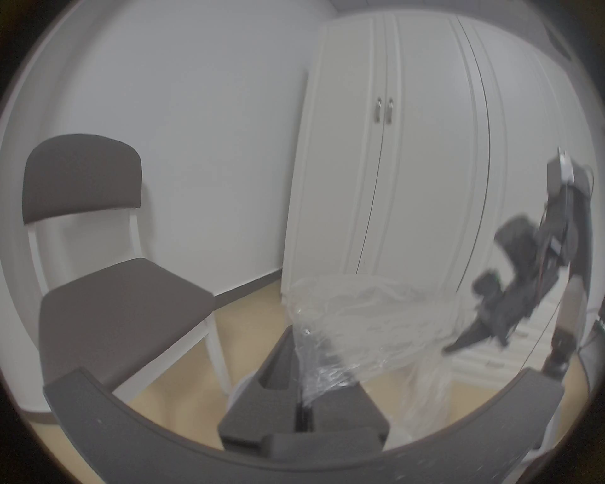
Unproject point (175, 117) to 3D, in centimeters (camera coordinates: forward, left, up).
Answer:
(41.6, 47.7, 47.0)

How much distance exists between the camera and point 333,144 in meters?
0.62

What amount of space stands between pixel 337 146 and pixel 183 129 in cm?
62.5

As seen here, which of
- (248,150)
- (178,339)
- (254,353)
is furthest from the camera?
(248,150)

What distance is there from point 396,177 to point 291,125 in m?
0.76

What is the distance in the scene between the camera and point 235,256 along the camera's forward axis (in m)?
0.87

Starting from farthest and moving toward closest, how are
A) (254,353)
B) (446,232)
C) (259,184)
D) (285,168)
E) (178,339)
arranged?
1. (285,168)
2. (259,184)
3. (254,353)
4. (446,232)
5. (178,339)

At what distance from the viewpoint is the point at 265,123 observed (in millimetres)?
748

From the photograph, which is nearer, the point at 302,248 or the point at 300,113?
the point at 302,248

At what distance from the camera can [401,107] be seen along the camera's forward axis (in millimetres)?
439

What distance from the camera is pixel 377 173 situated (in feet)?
1.79

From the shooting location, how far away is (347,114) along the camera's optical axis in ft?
1.84

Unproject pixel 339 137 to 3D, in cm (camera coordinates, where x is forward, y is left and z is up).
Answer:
(60.1, -15.4, 43.8)

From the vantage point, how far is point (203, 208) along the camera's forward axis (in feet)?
2.12

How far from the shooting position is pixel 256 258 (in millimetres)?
1007

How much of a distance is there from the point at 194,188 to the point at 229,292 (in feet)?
1.98

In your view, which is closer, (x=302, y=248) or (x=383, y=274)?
(x=383, y=274)

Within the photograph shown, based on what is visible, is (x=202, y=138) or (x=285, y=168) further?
(x=285, y=168)

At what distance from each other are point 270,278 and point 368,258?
2.516 ft

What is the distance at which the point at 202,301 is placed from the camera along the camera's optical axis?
0.29 meters

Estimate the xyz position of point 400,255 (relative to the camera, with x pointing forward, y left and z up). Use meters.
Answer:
(0.549, -0.362, -0.047)

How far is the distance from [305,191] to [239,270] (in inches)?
22.97

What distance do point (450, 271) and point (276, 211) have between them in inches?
37.75
